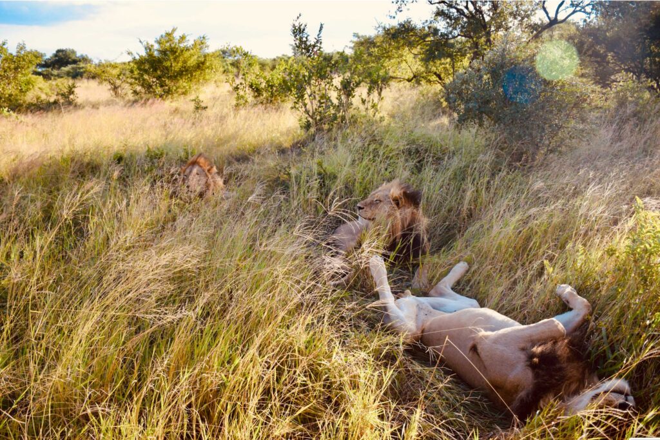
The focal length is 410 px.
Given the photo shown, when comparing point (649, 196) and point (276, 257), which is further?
point (649, 196)

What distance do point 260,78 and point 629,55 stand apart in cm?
927

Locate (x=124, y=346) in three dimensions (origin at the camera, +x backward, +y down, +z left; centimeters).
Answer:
(-221, 68, 111)

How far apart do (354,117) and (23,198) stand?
4.72 meters

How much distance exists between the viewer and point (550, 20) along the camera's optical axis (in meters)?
10.3

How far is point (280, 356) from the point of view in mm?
2232

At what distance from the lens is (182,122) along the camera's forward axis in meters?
8.48

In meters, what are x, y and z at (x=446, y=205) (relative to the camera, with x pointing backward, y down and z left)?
(-4.61, -0.16, -1.31)

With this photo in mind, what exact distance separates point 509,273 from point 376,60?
29.3 ft

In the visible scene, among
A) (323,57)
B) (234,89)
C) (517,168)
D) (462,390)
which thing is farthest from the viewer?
(234,89)

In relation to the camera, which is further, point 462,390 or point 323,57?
point 323,57

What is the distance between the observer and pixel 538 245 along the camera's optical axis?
3729 millimetres

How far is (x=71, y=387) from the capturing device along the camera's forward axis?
1.95 metres

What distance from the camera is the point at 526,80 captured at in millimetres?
5977

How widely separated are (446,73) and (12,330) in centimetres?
1102

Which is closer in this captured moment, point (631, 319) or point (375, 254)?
point (631, 319)

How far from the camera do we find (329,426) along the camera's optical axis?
2008 mm

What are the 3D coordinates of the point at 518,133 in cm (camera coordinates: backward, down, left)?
(-594, -125, -273)

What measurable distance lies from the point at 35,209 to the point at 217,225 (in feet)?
5.45

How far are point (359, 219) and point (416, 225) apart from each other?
550 millimetres

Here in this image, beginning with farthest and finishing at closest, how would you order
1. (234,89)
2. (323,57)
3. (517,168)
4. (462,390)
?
(234,89), (323,57), (517,168), (462,390)

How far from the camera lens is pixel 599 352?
8.27ft

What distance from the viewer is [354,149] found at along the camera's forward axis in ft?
18.3
